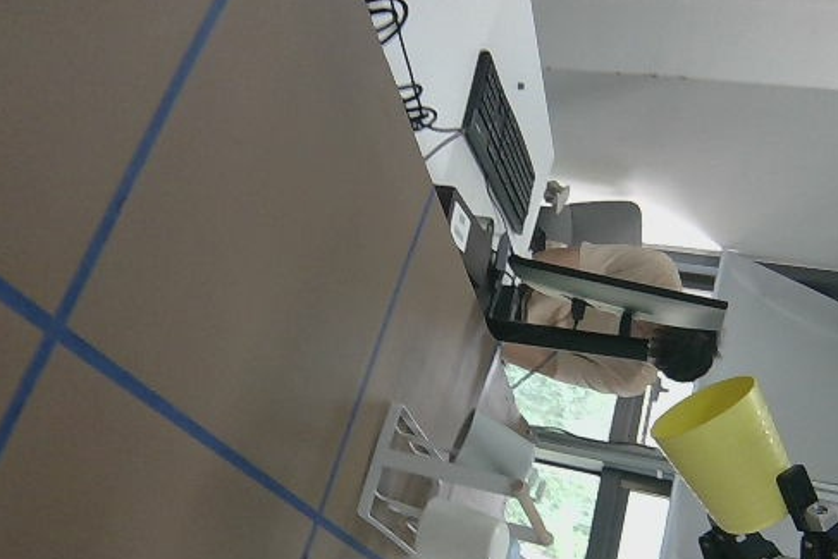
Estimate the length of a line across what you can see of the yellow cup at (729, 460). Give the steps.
Real size ≈ 7.4 cm
Endpoints: (687, 480), (778, 439)
Apparent size = √((778 − 687)² + (480 − 439)²) = 100 px
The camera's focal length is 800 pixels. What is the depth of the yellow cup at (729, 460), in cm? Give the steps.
Distance = focal length × real size ÷ apparent size = 800 × 7.4 ÷ 100 = 59.2 cm
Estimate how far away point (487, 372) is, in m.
1.288
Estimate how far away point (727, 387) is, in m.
0.632
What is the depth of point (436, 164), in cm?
120.3
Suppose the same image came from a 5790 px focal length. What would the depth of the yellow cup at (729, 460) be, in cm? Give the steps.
Distance = focal length × real size ÷ apparent size = 5790 × 7.4 ÷ 100 = 428.5 cm
